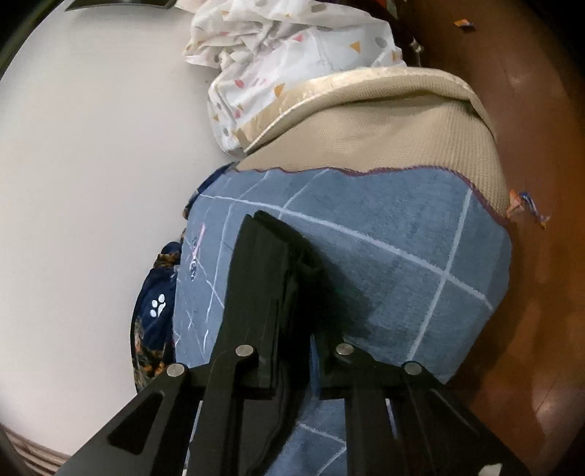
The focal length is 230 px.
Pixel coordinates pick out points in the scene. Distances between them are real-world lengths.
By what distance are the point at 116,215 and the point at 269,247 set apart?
0.67 metres

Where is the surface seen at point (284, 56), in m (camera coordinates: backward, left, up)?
(-0.317, 0.014, 0.368)

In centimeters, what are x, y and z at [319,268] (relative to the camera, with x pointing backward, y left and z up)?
(-12.7, -1.6, -1.1)

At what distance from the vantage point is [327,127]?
24.5 cm

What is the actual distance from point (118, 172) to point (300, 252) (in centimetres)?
70.3

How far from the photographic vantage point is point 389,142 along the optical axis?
185mm

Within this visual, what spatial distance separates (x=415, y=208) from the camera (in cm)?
10.6

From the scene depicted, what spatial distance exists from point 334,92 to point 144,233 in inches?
25.54

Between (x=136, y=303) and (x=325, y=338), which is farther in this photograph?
(x=136, y=303)

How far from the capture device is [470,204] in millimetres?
91

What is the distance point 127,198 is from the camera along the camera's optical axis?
54.8 cm

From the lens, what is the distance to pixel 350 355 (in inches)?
2.87

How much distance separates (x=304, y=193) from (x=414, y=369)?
137 millimetres

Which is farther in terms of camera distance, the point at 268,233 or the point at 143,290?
the point at 143,290

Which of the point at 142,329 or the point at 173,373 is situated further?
the point at 142,329

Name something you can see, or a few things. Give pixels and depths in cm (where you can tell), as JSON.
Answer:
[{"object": "pants", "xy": [270, 252]}, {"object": "blanket", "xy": [402, 256], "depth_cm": 10.2}, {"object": "beige mattress", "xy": [384, 128], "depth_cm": 19.8}, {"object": "crumpled white patterned cloth", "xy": [292, 48]}]

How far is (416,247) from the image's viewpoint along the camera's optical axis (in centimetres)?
10.0

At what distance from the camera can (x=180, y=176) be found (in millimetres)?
629
